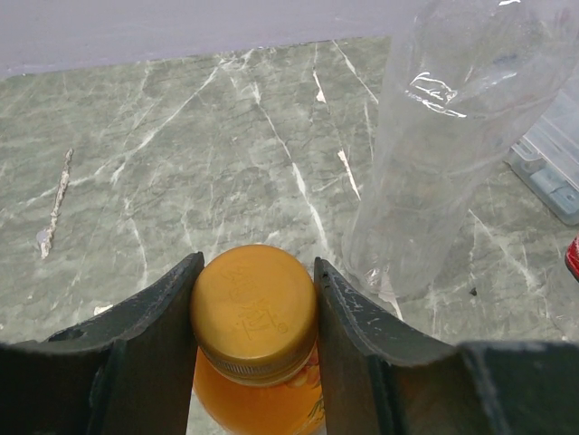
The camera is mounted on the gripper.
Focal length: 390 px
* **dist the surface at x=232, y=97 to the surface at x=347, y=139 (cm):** 11.6
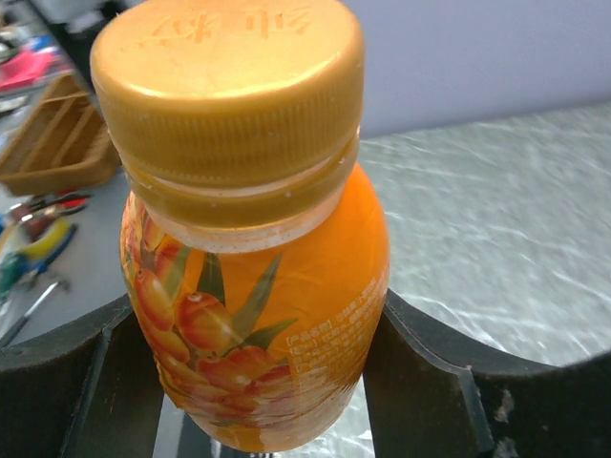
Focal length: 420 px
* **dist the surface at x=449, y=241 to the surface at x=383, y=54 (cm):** 31.6
